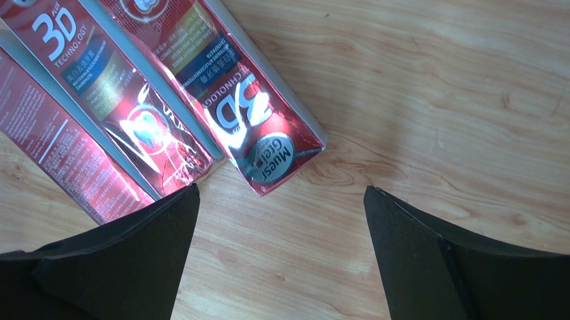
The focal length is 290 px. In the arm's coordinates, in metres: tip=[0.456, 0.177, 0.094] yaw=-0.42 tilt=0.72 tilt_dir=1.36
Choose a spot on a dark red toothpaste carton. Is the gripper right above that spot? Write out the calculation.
Dark red toothpaste carton: pixel (86, 60)
Where the gripper would land: (290, 176)
Offset right in the picture: about -0.143 m
Offset up in the picture: about 0.077 m
Picture right, in the arm's axes = (cos(yaw), sin(yaw)) = (cos(-0.42), sin(-0.42)) = (0.913, -0.408)
Picture up, in the arm's axes = (-sin(yaw), cos(yaw)) = (0.408, 0.913)
Move = offset right * picture right + offset up * picture up = -0.143 * (0.913, -0.408) + 0.077 * (0.408, 0.913) = (-0.099, 0.129) m
New position = tip + move = (0.456, 0.177) + (-0.099, 0.129) = (0.357, 0.306) m
Distance to move = sqrt((-0.099)^2 + 0.129^2) = 0.163 m
Lined up (within 0.02 m)? 0.163 >= 0.02, so no
